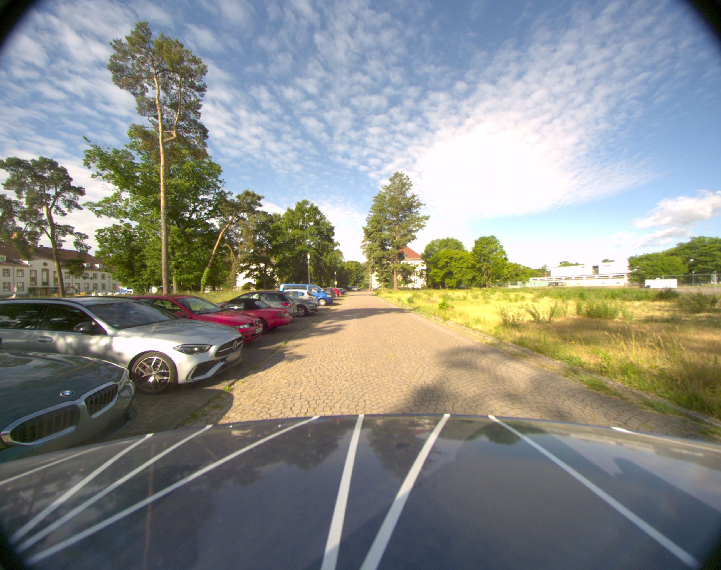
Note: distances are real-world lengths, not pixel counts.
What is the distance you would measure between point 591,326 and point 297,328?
36.2 ft

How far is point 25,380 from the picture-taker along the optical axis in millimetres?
2387

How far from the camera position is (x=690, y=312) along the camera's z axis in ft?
35.1

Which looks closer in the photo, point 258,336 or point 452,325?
point 258,336

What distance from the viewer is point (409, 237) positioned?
196 feet

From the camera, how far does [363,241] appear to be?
220ft

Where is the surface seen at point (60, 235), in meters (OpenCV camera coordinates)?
(-47.55, -8.18, 39.98)

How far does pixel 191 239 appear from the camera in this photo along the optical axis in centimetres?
4408

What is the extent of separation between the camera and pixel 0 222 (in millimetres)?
33520

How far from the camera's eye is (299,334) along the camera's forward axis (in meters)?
9.49

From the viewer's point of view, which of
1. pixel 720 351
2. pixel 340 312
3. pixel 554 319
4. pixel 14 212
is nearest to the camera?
pixel 720 351

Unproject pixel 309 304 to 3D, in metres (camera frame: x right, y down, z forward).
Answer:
(-2.96, 0.96, 14.20)

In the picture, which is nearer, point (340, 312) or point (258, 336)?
point (258, 336)

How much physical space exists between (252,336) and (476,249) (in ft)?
172

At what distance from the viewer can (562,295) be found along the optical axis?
66.0 ft

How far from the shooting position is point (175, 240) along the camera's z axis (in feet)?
139

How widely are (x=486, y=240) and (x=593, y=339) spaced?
160ft

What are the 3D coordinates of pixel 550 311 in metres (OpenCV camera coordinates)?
(8.00, 0.99, 10.75)

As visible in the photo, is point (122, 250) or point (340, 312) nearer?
point (340, 312)

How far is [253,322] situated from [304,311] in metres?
6.65

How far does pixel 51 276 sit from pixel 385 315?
11863 centimetres

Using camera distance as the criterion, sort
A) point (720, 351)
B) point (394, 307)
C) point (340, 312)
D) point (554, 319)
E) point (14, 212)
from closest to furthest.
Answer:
point (720, 351) < point (554, 319) < point (340, 312) < point (394, 307) < point (14, 212)

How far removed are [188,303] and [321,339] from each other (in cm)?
393
